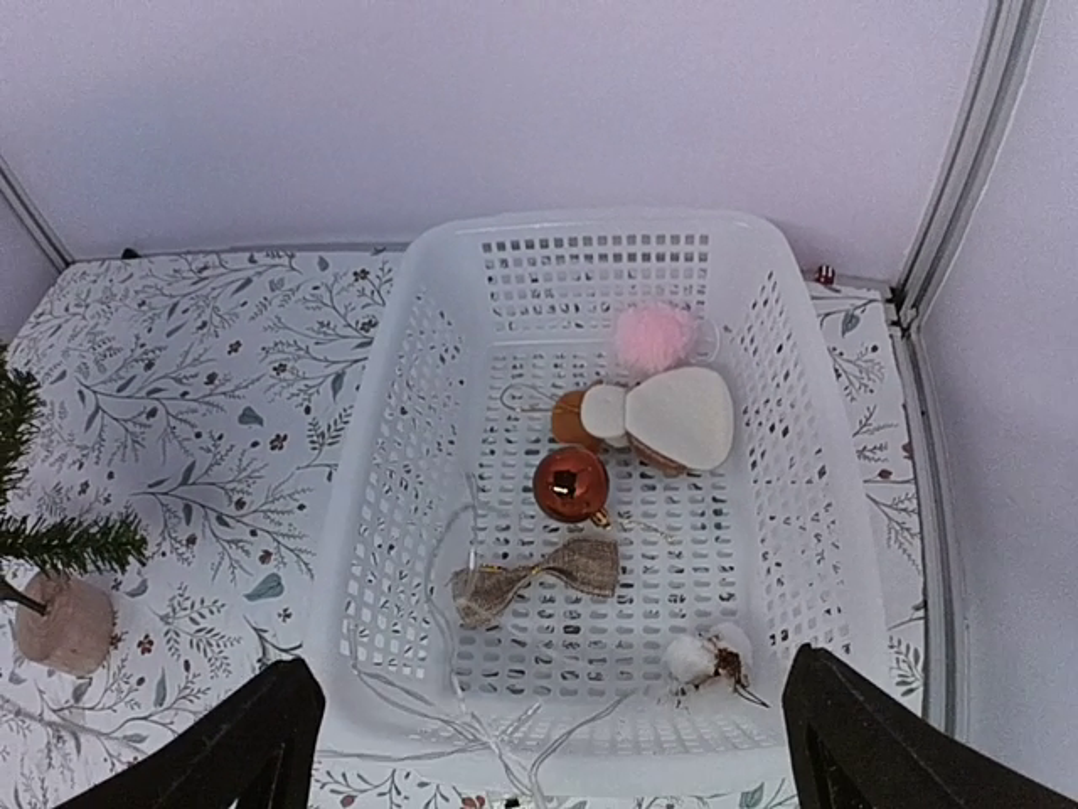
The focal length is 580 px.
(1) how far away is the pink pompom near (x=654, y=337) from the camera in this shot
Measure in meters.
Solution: Estimated at 0.392 m.
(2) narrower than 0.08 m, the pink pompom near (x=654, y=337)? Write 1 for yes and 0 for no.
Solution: 1
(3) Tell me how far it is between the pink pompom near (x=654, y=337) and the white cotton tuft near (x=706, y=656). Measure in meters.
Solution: Around 0.213 m, point to point.
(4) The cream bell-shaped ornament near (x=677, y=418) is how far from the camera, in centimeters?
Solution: Maybe 37.6 cm.
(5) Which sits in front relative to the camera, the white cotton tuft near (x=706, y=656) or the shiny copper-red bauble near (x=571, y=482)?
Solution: The nearer one is the white cotton tuft.
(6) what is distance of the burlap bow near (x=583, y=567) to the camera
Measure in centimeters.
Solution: That's 34.3 cm.
